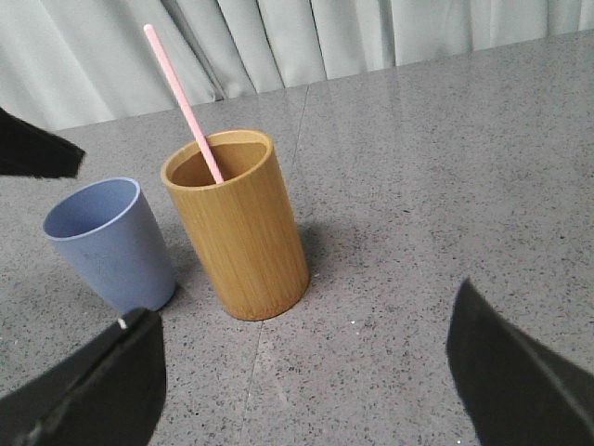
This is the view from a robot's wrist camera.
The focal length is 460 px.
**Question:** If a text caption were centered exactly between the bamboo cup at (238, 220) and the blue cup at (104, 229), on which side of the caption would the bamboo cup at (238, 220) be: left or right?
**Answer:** Right

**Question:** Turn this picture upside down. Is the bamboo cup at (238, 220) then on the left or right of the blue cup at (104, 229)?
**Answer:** Left

